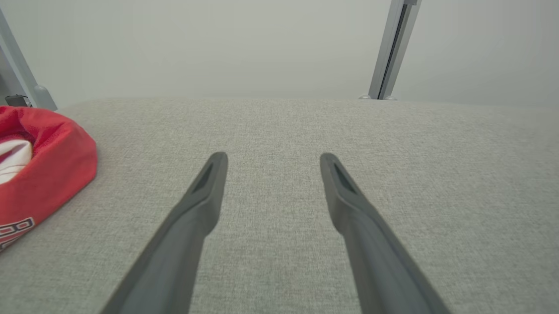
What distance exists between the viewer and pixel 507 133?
0.284 m

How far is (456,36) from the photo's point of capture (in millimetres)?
555

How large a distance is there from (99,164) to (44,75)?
2.343 feet

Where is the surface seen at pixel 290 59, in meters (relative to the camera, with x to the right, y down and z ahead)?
(0.030, -0.251, 0.609)

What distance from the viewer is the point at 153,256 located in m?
0.063

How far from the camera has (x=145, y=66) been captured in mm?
637

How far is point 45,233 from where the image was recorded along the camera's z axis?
0.177 metres

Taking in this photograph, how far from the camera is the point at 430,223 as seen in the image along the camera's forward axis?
0.181m

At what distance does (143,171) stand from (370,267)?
0.223 meters

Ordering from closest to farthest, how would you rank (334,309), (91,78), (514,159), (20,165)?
(334,309)
(20,165)
(514,159)
(91,78)

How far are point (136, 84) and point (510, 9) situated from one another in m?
0.966

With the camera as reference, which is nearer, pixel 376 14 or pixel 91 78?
pixel 376 14

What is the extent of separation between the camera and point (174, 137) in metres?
0.272

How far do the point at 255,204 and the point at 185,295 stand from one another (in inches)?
5.07

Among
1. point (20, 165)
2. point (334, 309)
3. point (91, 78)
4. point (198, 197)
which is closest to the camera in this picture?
point (198, 197)

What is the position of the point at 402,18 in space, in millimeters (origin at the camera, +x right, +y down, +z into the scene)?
(296, -333, 552)

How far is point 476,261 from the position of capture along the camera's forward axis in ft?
0.523

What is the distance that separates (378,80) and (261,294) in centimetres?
63.4

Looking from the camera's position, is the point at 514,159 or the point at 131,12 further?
the point at 131,12

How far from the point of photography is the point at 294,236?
17.4 centimetres

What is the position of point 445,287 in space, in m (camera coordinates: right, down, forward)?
(0.101, 0.080, 0.147)

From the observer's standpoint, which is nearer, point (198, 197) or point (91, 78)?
point (198, 197)

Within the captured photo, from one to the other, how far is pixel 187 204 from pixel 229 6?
59.4 centimetres
